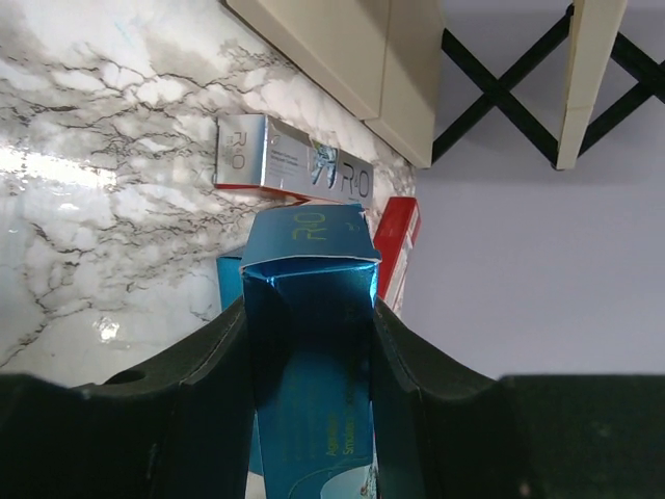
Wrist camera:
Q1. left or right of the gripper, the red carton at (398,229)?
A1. Right.

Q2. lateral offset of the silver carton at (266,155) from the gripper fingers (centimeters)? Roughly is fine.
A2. Left 4 centimeters.

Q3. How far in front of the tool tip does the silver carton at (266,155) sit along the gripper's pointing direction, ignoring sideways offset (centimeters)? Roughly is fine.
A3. ~14 centimeters.

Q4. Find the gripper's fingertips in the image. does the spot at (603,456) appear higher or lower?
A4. Lower.

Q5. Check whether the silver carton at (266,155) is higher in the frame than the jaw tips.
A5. Yes.

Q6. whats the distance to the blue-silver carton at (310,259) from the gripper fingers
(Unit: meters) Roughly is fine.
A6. ~0.04 meters.

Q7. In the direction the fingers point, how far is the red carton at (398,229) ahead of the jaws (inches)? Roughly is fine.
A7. ~12 inches.

